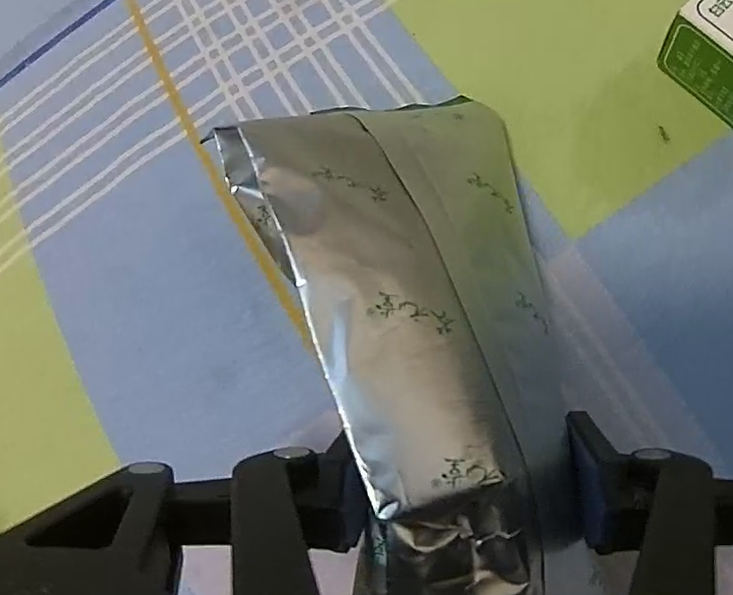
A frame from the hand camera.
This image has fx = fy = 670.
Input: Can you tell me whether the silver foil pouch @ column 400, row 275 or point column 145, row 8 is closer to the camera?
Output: Between the silver foil pouch @ column 400, row 275 and point column 145, row 8, the one closer to the camera is the silver foil pouch @ column 400, row 275.
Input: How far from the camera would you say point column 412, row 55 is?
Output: Measured from the camera, point column 412, row 55 is 19.0 centimeters away.
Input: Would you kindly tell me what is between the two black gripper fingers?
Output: A silver foil packet
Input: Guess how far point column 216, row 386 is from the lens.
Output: From the viewpoint of this photo, point column 216, row 386 is 18.1 centimeters away.
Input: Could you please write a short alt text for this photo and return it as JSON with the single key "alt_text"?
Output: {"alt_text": "A black two-fingered gripper around a shiny foil packet with small green markings, above a blue and green patterned cloth with white and yellow lines."}
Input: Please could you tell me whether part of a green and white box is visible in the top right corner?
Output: Yes, it is.
